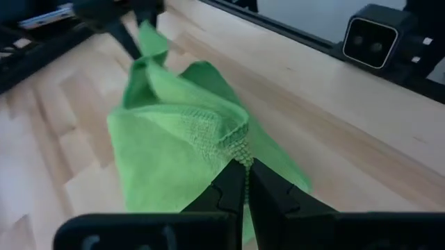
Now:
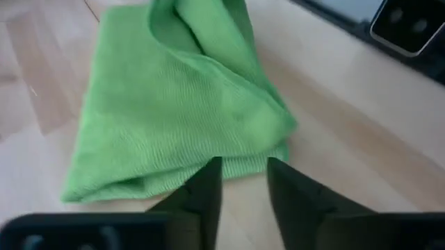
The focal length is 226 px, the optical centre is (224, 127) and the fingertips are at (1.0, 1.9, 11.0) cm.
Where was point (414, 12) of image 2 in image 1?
[369, 37]
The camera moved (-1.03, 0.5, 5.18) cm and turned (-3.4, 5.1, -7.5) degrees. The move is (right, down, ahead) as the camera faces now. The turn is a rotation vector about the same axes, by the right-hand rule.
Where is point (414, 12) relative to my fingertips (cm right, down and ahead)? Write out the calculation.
In image 1: (369, 37)
Lens distortion: small
With the camera's turn undone = (369, 37) rotated by (3.4, -5.1, 7.5) degrees = (356, 44)
Disparity in x = 356 − 414 = -58 px
Pixels from centre = 356 − 224 = 132 px
Depth = (focal length × move right − pixels from centre × move ahead) / disparity = (226 × (-1.03) − 132 × 5.18) / (-58) = (-232.78 − 683.76) / (-58) = -916.54 / (-58) = 15.8 cm
Right of the camera ≈ 13.4 cm
Down from the camera ≈ -8.2 cm
From the fingertips = (right, down, depth) − fingertips = (13.4, -8.2, 15.8) − (1.0, 1.9, 11.0) = (12.4, -10.1, 4.8) cm
Is that point where the fingertips would close? no
